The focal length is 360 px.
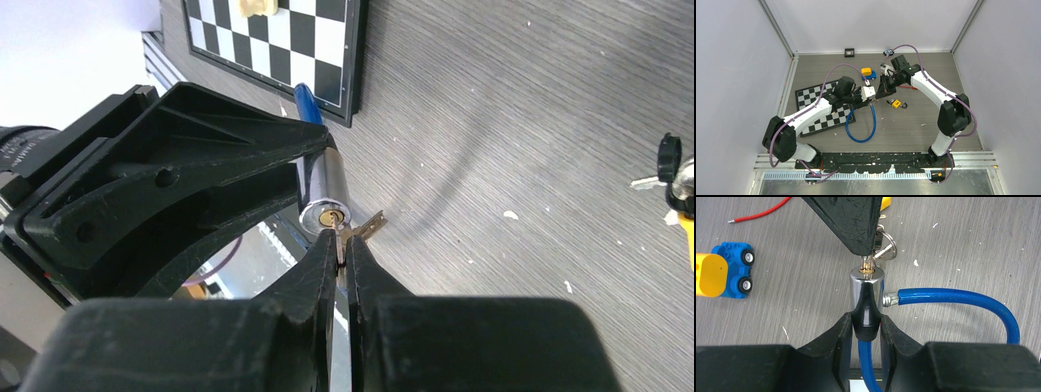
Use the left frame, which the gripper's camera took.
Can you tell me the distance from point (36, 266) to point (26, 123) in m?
0.666

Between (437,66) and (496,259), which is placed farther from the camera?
(496,259)

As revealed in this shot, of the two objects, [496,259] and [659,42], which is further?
[496,259]

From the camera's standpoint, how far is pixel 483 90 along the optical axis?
0.810 ft

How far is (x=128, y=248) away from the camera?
156mm

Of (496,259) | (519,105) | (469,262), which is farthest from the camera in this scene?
(469,262)

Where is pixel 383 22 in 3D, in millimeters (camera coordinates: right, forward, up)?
(28, 282, 140)

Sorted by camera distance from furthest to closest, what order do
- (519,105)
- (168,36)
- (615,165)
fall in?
(168,36) → (519,105) → (615,165)

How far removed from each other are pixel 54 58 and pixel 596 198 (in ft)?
2.489

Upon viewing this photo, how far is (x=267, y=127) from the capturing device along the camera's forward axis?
0.179 meters

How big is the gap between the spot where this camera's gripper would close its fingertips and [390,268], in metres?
0.254

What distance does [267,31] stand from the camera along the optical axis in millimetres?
356

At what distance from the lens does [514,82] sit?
0.758 ft

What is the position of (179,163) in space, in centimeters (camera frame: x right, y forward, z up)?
(-6.8, 14.2, 1.4)

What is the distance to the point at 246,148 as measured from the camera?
166 mm

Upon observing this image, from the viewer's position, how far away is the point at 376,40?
29.3cm

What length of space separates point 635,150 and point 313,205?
7.30 inches

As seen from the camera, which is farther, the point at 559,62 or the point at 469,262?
the point at 469,262

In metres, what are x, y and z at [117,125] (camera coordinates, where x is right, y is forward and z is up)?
(-0.105, 0.159, 0.033)

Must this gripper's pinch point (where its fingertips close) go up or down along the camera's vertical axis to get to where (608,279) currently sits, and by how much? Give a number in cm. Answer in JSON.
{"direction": "down", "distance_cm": 3.8}

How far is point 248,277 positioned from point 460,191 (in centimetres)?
54.4

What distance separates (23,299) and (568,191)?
11.31 inches

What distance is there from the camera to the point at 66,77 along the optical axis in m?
0.602

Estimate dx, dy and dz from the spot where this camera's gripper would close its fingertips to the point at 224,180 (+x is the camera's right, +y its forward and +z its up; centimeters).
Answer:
(-5.2, 0.7, 2.4)

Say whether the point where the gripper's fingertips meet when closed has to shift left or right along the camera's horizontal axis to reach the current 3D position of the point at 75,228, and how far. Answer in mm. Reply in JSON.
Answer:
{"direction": "left", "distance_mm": 87}

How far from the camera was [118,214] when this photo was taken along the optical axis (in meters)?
0.128

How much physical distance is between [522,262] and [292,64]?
0.895 ft
